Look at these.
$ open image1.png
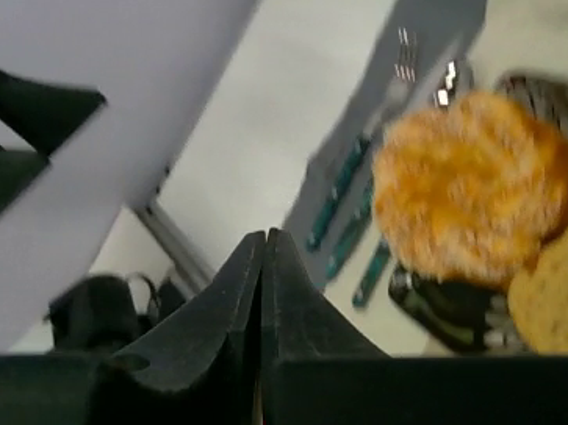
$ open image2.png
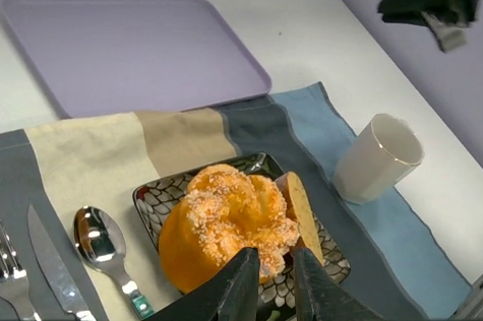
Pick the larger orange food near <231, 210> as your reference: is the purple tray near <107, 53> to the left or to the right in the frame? left
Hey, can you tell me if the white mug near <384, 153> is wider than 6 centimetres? yes
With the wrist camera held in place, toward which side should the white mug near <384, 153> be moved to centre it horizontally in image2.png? left
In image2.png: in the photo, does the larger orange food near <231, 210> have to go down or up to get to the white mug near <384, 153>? up
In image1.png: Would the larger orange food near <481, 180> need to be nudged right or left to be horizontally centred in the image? left
